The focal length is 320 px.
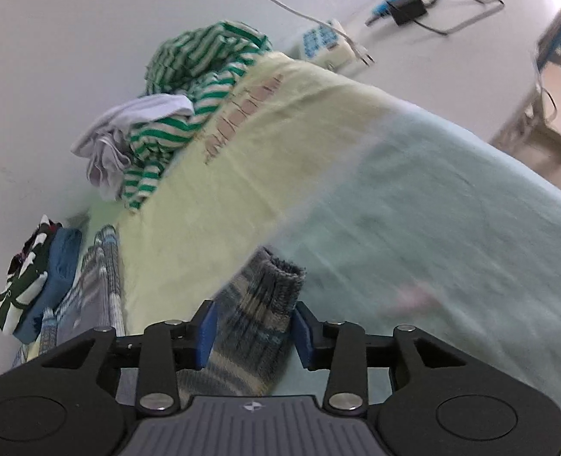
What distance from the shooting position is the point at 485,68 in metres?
0.32

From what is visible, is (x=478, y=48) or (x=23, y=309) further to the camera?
(x=23, y=309)

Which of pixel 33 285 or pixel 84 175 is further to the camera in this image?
pixel 84 175

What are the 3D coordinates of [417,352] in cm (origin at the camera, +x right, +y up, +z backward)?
(3.6, -3.2, -7.4)

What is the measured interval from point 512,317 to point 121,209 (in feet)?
1.69

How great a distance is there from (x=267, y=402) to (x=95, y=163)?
0.55 m

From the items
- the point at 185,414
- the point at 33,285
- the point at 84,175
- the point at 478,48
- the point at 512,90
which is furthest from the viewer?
the point at 84,175

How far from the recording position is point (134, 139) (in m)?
0.38

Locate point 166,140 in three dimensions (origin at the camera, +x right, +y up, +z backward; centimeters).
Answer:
(-14.5, 11.3, -38.1)

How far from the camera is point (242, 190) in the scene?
258 millimetres

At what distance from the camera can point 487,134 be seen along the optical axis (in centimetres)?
28.6

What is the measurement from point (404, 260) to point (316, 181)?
0.09 metres

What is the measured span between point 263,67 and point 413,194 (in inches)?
11.73

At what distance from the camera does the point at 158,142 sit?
0.38 m

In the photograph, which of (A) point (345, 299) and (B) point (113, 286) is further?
(B) point (113, 286)

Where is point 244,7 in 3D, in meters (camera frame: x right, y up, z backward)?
(-0.062, 0.440, -0.525)

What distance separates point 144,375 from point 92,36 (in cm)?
63.6

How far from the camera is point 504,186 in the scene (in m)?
0.12

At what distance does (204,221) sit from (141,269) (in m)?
0.10

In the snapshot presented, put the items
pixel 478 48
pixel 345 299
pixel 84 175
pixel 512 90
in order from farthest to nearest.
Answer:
pixel 84 175 > pixel 478 48 > pixel 512 90 > pixel 345 299

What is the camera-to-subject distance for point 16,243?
22.96 inches

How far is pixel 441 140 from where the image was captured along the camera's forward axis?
15.7 cm

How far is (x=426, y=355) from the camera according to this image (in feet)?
0.25
